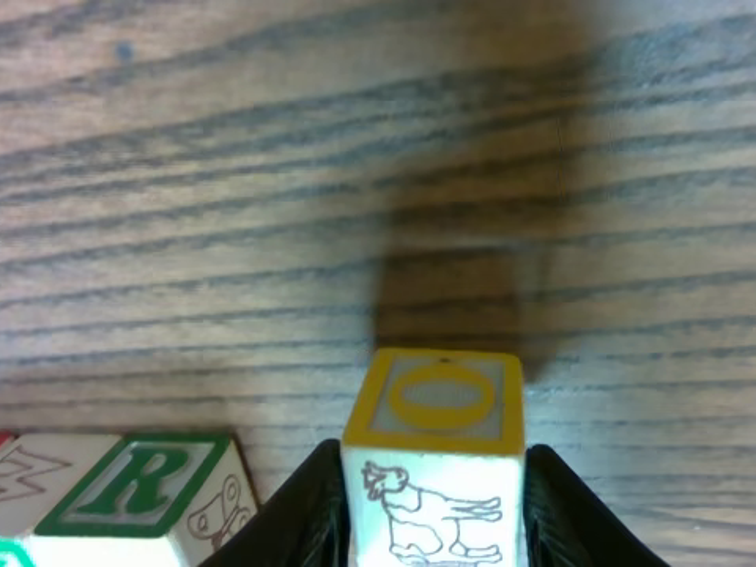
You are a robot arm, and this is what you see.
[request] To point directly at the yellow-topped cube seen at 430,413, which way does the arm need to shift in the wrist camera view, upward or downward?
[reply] up
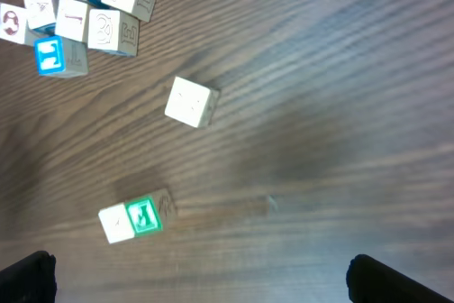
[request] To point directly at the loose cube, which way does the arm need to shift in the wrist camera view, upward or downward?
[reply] up
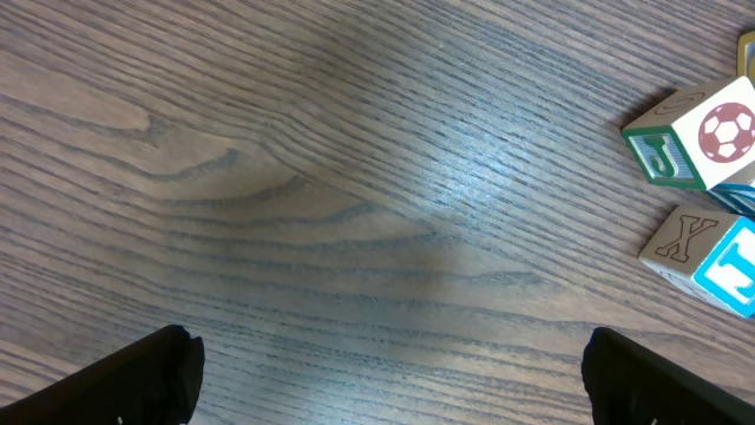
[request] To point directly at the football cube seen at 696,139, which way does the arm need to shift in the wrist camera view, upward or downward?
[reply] up
